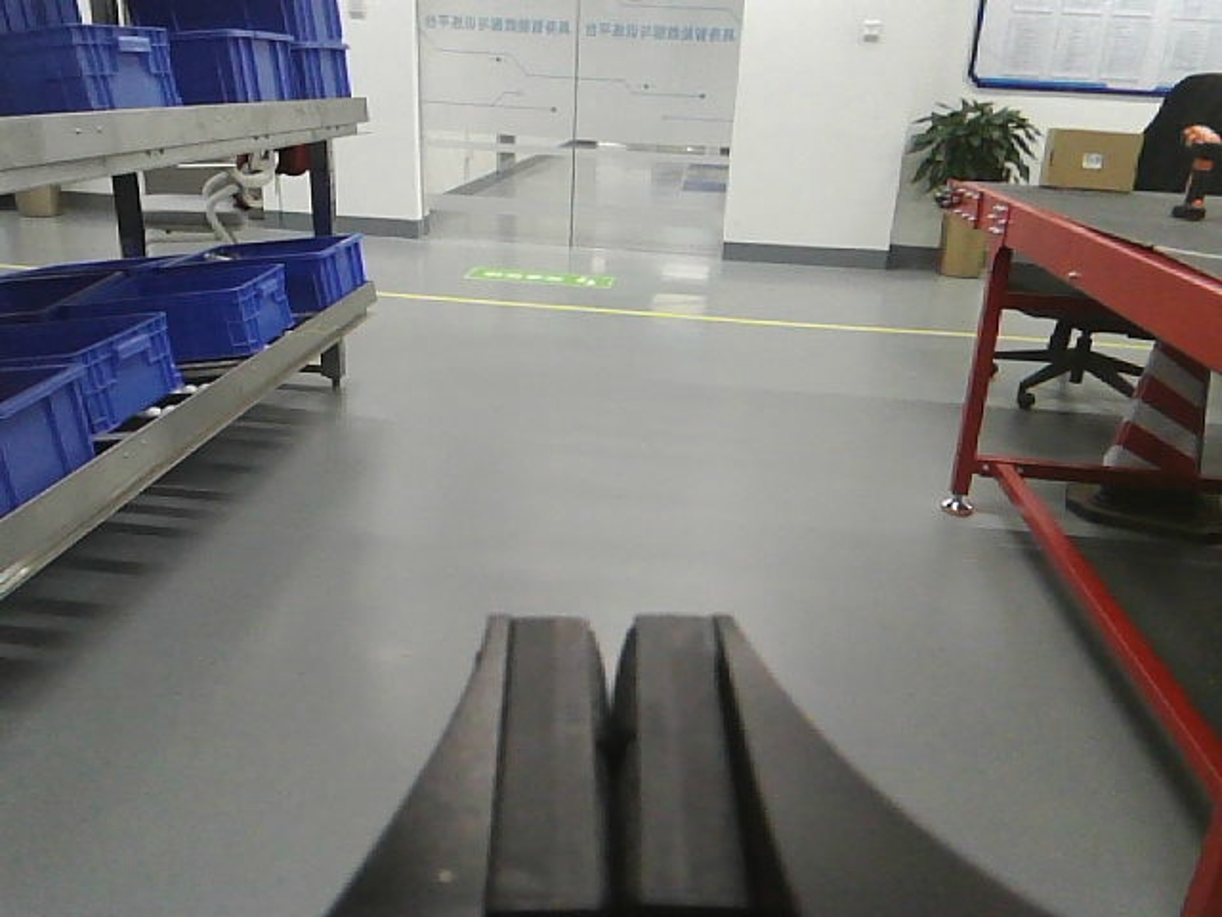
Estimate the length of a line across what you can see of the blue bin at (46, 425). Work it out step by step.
True size ≈ 19.5 cm
Edge pixels: (46, 369), (46, 488)
Size in pixels = 488 − 369 = 119 px
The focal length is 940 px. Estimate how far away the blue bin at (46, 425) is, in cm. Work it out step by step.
Depth = focal length × true size ÷ size in pixels = 940 × 19.5 ÷ 119 = 154.0 cm
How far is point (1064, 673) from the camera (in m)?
1.765
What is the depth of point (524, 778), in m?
0.090
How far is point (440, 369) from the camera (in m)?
3.392
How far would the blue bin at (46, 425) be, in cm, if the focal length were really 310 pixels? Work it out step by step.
Depth = focal length × true size ÷ size in pixels = 310 × 19.5 ÷ 119 = 50.8 cm
